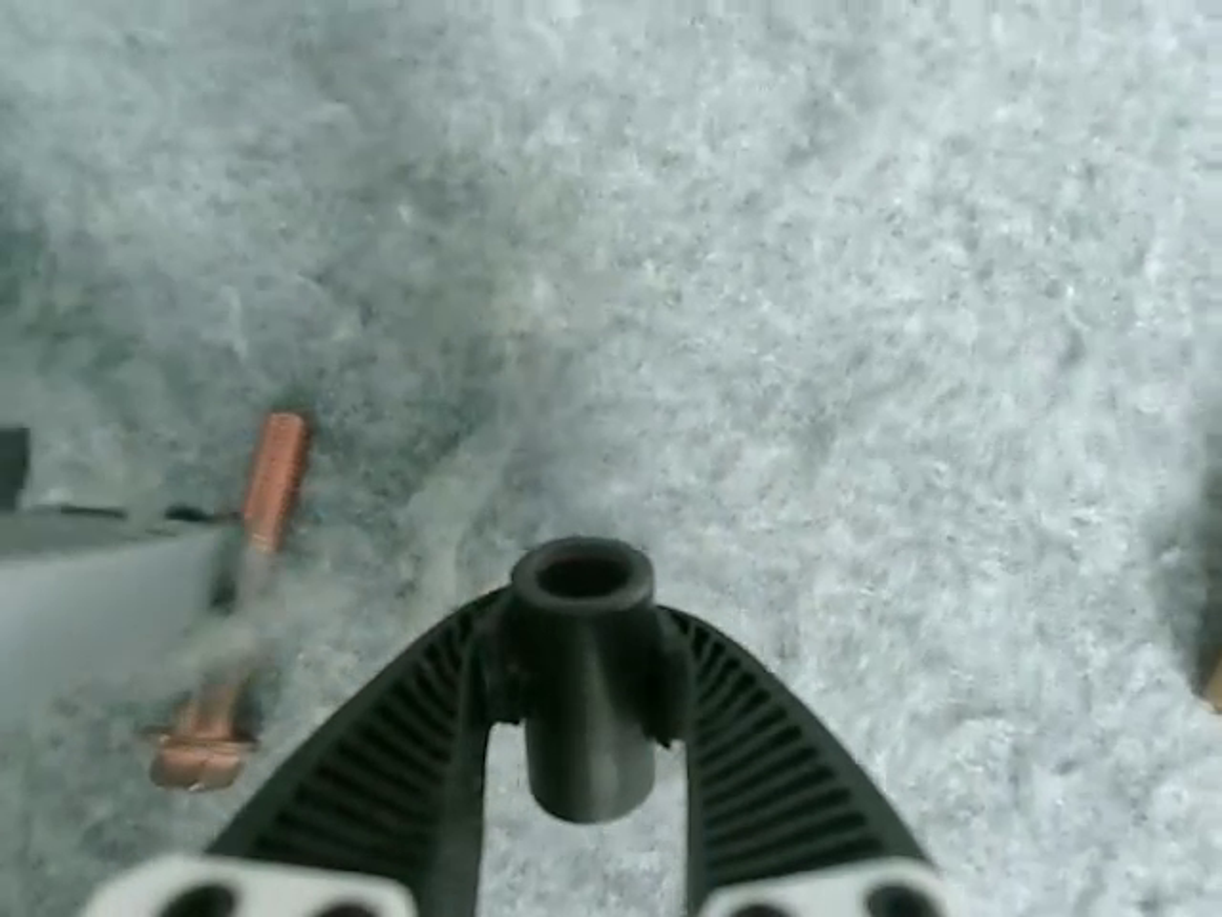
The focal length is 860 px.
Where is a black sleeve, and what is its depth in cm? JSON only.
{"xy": [583, 719], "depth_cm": 11.4}
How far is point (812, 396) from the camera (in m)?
0.19
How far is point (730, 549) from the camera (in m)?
0.19
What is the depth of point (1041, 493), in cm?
19.5
